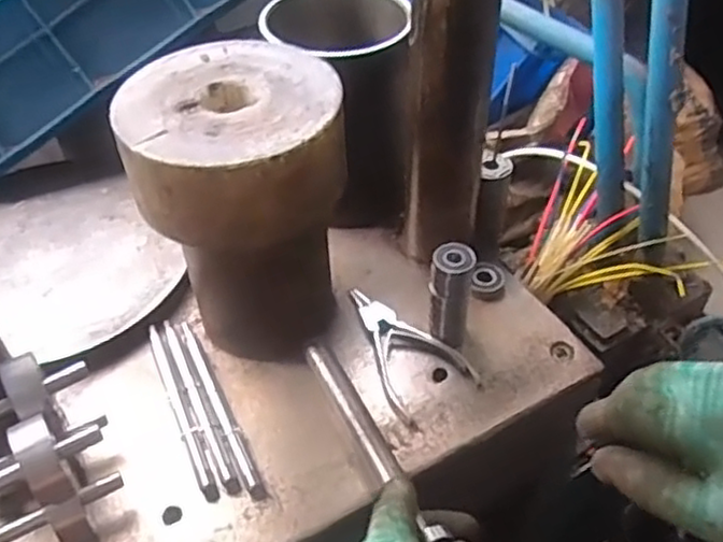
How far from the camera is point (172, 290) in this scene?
625mm

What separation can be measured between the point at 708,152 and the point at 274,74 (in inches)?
45.07

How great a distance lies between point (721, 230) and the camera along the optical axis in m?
1.309

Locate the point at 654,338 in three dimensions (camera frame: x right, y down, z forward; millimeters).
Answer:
(293, 67, 734)

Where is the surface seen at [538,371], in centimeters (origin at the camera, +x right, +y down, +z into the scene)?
(14.1, 8.0, 58.4)

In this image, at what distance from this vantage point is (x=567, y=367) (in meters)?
0.585

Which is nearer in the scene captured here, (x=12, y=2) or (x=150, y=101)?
(x=150, y=101)

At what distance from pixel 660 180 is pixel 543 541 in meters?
0.458

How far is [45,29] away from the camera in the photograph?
2.210ft

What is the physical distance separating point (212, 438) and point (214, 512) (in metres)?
0.054

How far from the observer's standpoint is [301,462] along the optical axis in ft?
1.752

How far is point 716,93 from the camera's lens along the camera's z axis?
4.639 ft

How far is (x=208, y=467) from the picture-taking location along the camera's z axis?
52.4 cm

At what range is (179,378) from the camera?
1.878 feet

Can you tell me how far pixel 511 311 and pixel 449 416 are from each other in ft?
0.393

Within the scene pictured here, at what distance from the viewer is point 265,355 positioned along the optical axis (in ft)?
1.974

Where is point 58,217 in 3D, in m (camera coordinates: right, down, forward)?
(-0.286, -0.050, 0.694)

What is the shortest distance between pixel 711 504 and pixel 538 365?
9.17 inches

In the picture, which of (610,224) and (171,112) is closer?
(171,112)

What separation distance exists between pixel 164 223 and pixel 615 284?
471 mm

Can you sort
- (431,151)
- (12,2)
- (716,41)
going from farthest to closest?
(716,41) > (12,2) > (431,151)

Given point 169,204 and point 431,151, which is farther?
point 431,151

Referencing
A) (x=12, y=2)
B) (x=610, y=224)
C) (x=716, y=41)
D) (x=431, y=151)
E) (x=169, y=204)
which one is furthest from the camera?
(x=716, y=41)
